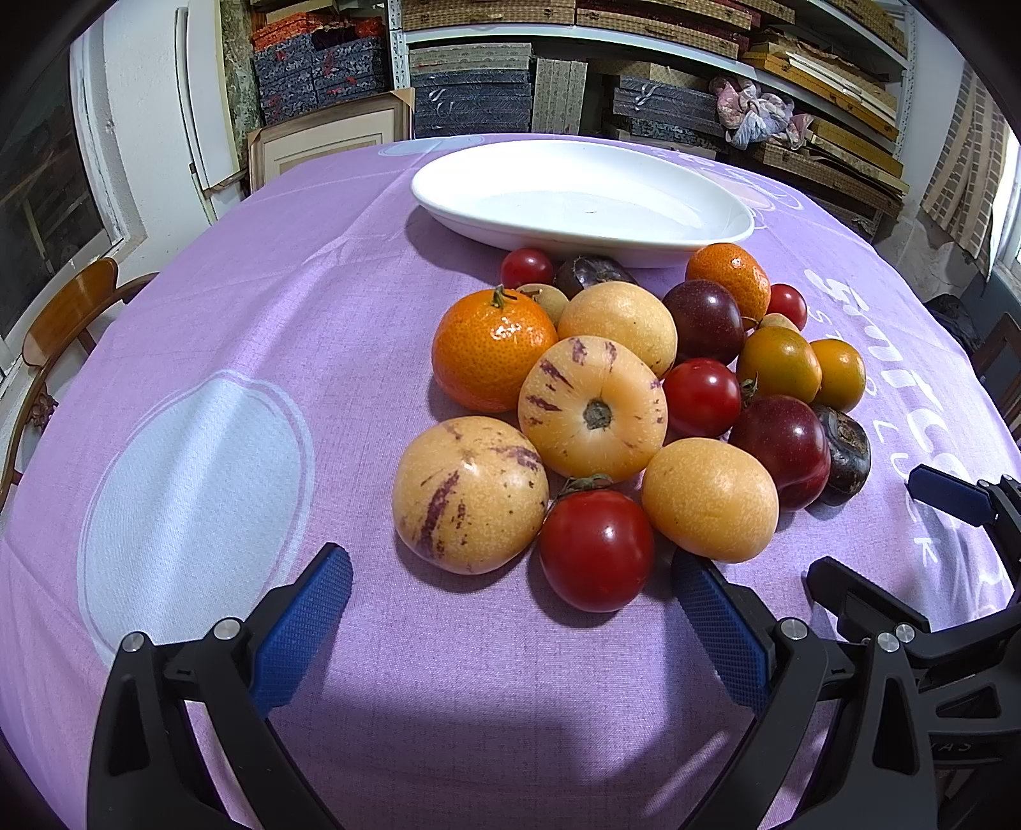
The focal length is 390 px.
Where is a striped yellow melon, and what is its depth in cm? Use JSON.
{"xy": [469, 495], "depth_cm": 9.1}
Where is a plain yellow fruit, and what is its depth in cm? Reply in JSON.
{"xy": [710, 500], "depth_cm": 8.8}
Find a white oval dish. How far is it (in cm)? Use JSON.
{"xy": [581, 195], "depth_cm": 28.6}
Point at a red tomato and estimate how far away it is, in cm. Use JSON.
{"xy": [597, 550], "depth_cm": 9.0}
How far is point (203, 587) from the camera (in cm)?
10.2
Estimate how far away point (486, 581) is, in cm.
11.2
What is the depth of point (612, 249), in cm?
17.6
